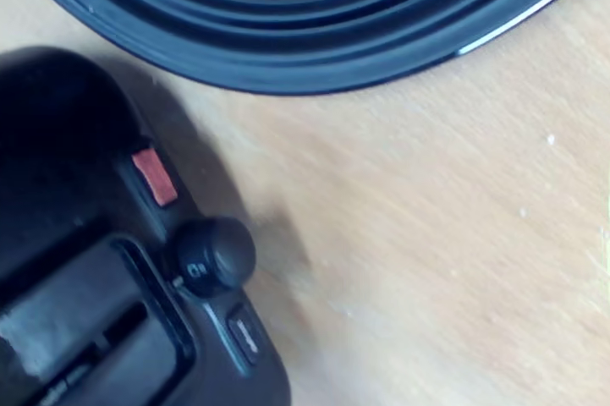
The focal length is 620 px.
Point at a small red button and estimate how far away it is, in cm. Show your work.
Location: (156, 178)
Edges: (140, 150), (171, 202)
Apparent size = √((171 − 140)² + (202 − 150)²) = 61 px
True size ≈ 2.7 cm
Distance = focal length × true size / apparent size = 620 × 2.7 / 61 = 27.4 cm
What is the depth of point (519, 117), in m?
0.258
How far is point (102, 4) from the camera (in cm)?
29.7
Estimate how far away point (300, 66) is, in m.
0.266
